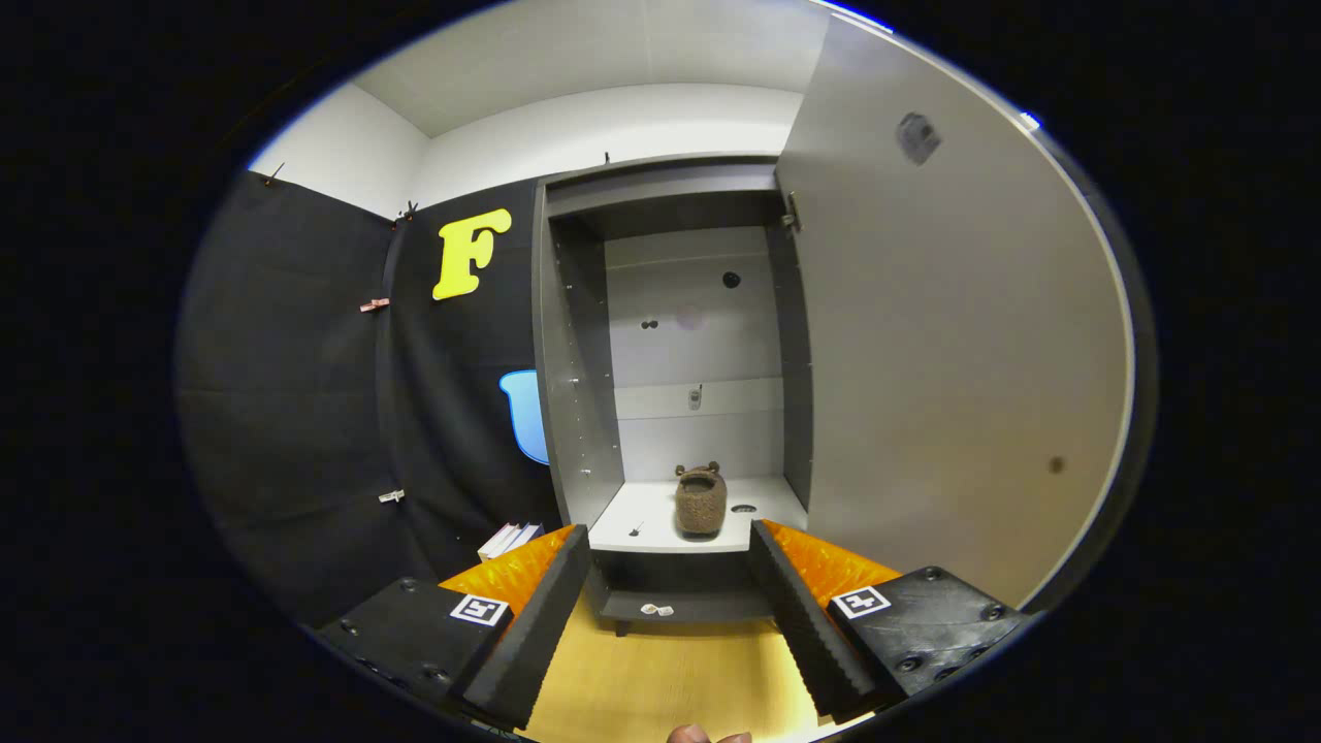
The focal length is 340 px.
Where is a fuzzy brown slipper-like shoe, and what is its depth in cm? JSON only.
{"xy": [701, 501], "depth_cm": 43.1}
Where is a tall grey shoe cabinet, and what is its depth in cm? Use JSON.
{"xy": [573, 392], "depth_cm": 47.3}
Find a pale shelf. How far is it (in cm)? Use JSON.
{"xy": [645, 511], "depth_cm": 52.0}
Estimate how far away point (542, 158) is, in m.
0.824
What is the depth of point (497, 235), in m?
0.765
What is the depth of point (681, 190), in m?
0.404
